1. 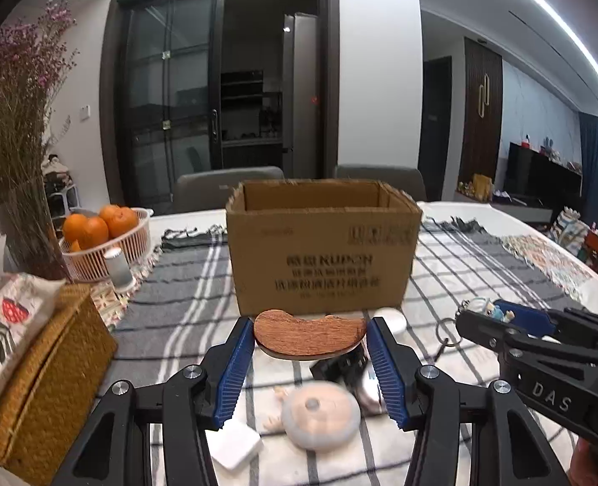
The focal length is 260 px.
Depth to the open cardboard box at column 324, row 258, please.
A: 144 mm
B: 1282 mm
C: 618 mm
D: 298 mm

D: 298 mm

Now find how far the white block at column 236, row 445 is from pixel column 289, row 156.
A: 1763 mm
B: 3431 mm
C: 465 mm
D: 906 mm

A: 1763 mm

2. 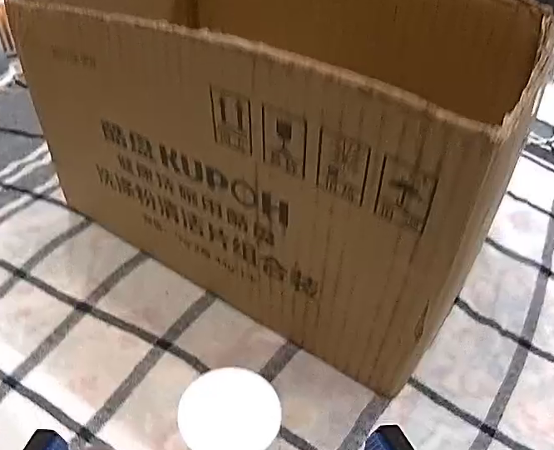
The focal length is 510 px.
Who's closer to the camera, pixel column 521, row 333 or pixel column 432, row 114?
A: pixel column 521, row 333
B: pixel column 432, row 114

B: pixel column 432, row 114

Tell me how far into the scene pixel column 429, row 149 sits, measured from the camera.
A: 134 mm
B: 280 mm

A: 134 mm

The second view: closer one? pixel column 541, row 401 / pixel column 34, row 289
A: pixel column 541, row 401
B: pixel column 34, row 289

A: pixel column 541, row 401

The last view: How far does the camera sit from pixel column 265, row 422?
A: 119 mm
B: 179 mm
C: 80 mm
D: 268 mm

B: 179 mm

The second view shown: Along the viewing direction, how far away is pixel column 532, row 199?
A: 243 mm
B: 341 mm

B: 341 mm

